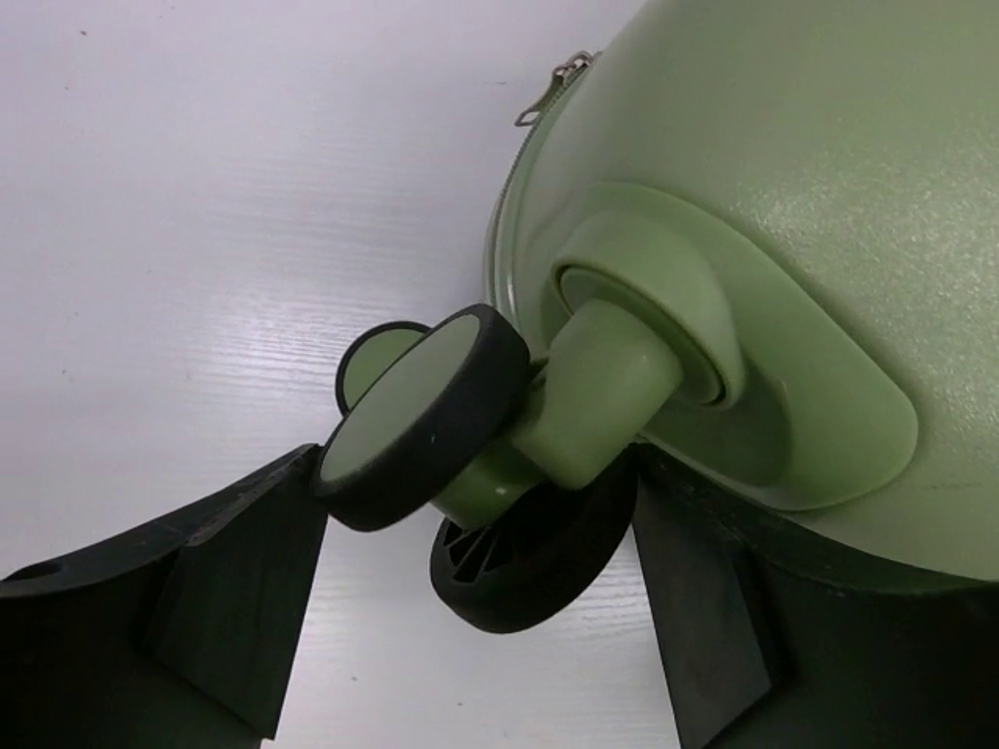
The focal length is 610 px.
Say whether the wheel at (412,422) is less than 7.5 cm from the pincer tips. Yes
